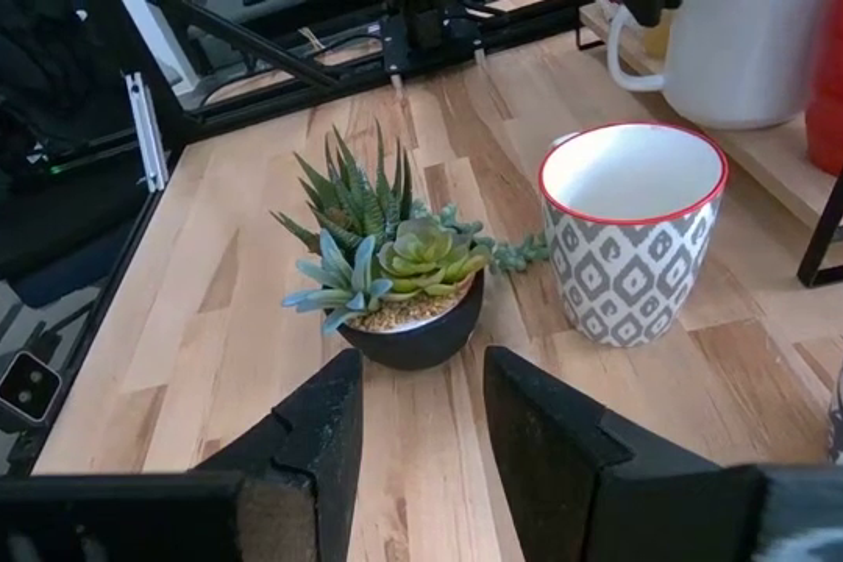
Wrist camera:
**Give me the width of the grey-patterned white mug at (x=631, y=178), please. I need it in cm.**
approx. 7.9 centimetres

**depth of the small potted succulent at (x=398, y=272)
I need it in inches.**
approx. 11.1 inches

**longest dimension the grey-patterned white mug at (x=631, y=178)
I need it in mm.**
approx. 122 millimetres

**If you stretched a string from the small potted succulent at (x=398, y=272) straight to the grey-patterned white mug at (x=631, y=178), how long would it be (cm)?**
approx. 14.0 centimetres

